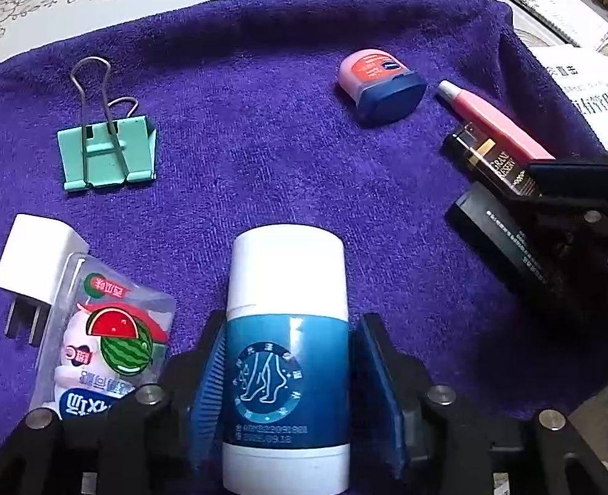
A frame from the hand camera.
How far is pixel (218, 359) from where the picture was taken?
=> The depth is 9.5cm.
Depth reading at pixel (309, 52)?
=> Somewhere near 18.2cm.
distance from camera to pixel (208, 120)?
=> It's 16.1cm away.
Give me the range from the camera to pixel (515, 252).
=> Roughly 13.7cm.
what depth is pixel (562, 217) at
=> Roughly 12.2cm.
How far away from the viewer does pixel (211, 286) sit?
=> Somewhere near 13.1cm.
